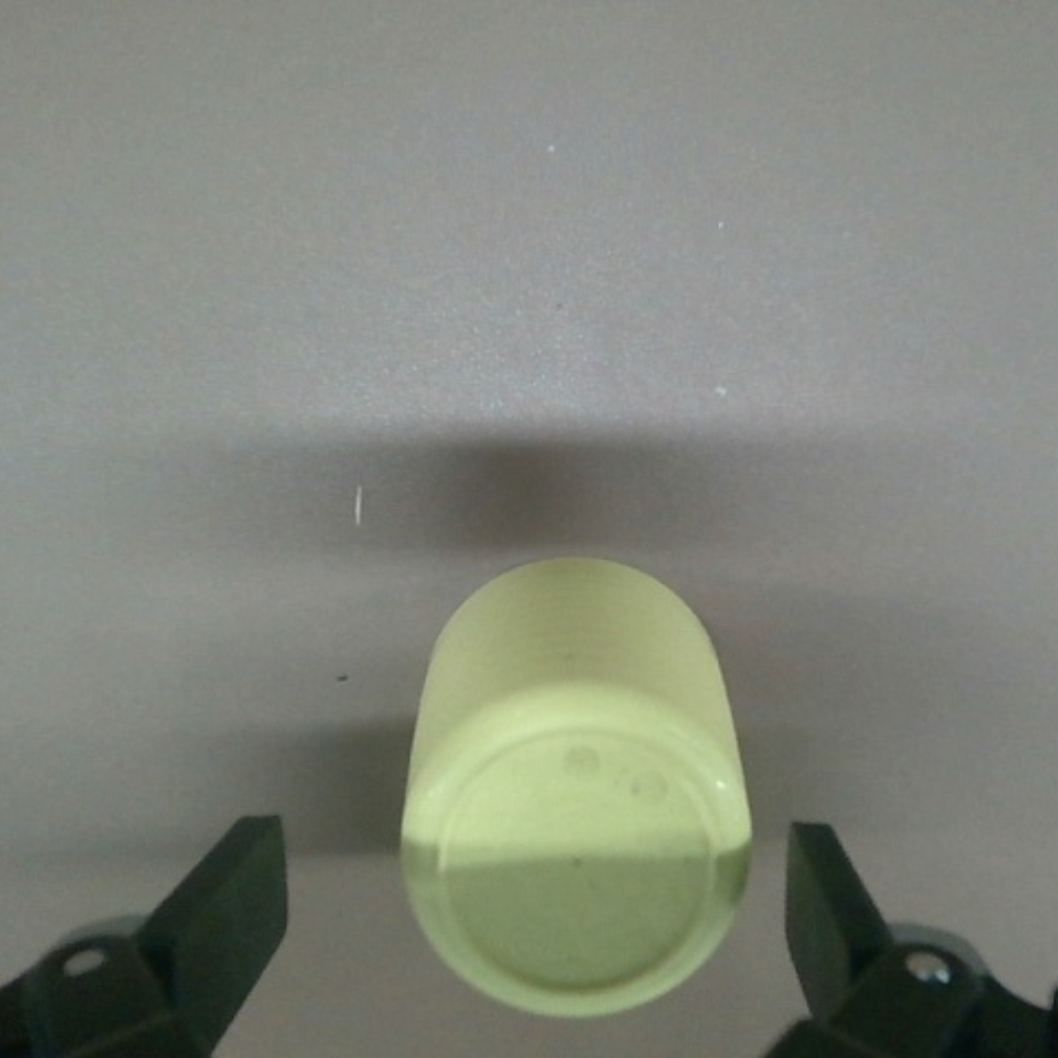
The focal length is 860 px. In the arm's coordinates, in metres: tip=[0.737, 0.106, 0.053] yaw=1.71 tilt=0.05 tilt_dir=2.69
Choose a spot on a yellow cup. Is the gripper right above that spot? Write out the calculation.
Yellow cup: at (578, 825)
Where the gripper would land: (544, 842)
Offset right in the image ≈ 0.006 m
Offset up in the image ≈ 0.016 m
Image right, in the arm's axes = (cos(yaw), sin(yaw)) = (cos(1.71), sin(1.71)) = (-0.139, 0.990)
Image up, in the arm's axes = (-sin(yaw), cos(yaw)) = (-0.990, -0.139)
Move = offset right × image right + offset up × image up = 0.006 × (-0.139, 0.990) + 0.016 × (-0.990, -0.139) = (-0.017, 0.004) m
New position = tip + move = (0.737, 0.106) + (-0.017, 0.004) = (0.720, 0.110) m
Distance to move = √((-0.017)² + 0.004²) = 0.017 m
Lined up (within 0.02 m)? 0.017 < 0.02, so yes
